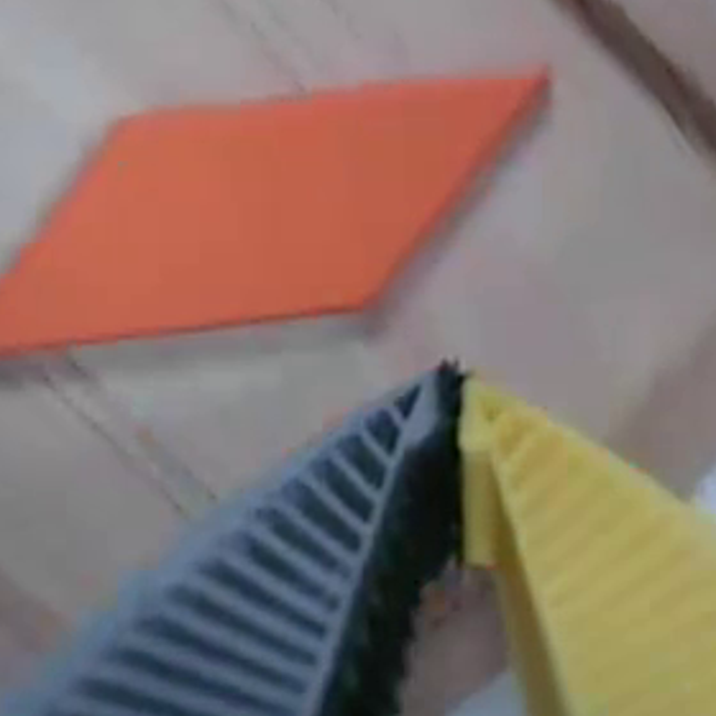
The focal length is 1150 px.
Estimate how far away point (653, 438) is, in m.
0.143
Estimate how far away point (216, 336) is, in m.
0.146
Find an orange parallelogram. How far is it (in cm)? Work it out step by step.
Location: (274, 208)
Edges: (236, 106), (263, 319)
Span in the image = √((263 - 236)² + (319 - 106)²) = 215 px
Physical span ≈ 2.5 cm
Depth = focal length · physical span / span in the image = 1150 · 2.5 / 215 = 13.4 cm
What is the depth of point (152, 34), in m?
0.142
